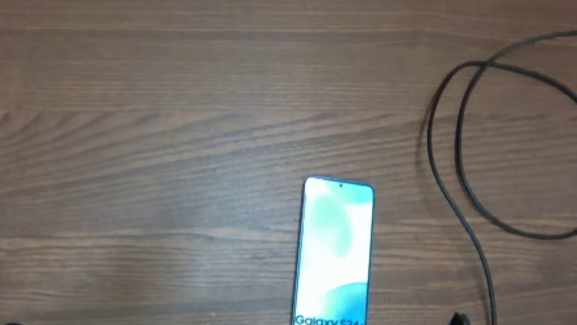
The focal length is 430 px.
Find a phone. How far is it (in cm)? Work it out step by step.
Pixel: (338, 201)
Edge pixels: (297, 255), (370, 260)
Span in the image = sqrt((370 - 297)^2 + (260 - 255)^2) = 73 px
Actual span: about 7.7 cm
Depth = focal length * actual span / span in the image = 430 * 7.7 / 73 = 45.4 cm
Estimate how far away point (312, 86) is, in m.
0.467
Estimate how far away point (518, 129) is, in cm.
49.4
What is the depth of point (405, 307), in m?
0.443
